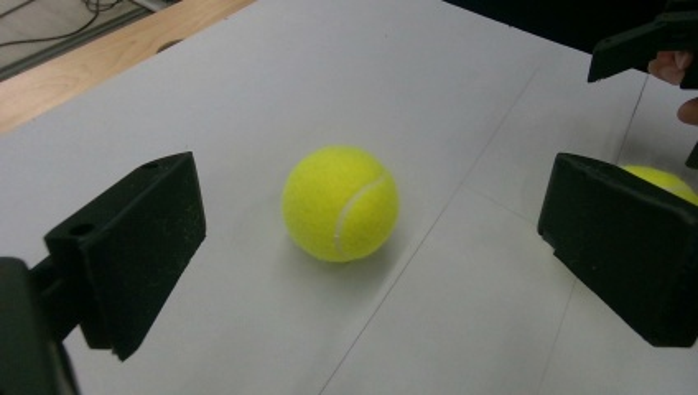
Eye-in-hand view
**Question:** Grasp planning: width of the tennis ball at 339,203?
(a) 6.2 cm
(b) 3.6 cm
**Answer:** (a) 6.2 cm

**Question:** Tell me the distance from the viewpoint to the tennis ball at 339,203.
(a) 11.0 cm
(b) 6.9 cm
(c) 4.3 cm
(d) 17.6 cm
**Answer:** (d) 17.6 cm

